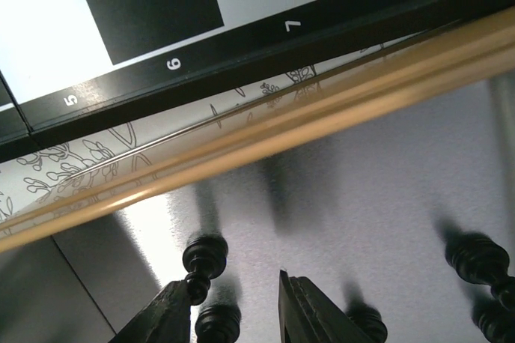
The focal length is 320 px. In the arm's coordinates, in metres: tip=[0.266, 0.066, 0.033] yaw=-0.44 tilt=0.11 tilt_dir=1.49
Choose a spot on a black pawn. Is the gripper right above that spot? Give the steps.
Black pawn: at (205, 254)
Going straight down, the gripper lands at: (243, 253)
Gap right in the image ~ -0.013 m
Gap up in the image ~ 0.003 m
Image right, in the arm's axes = (cos(yaw), sin(yaw)) = (cos(-0.44), sin(-0.44)) = (0.905, -0.426)
Image up, in the arm's axes = (-sin(yaw), cos(yaw)) = (0.426, 0.905)
Move = gap right * image right + gap up * image up = -0.013 * (0.905, -0.426) + 0.003 * (0.426, 0.905) = (-0.010, 0.008) m
New position = tip + move = (0.266, 0.066) + (-0.010, 0.008) = (0.256, 0.074) m
Distance to move = sqrt((-0.010)**2 + 0.008**2) = 0.013 m
Lined up (within 0.02 m)? 0.013 < 0.02, so yes
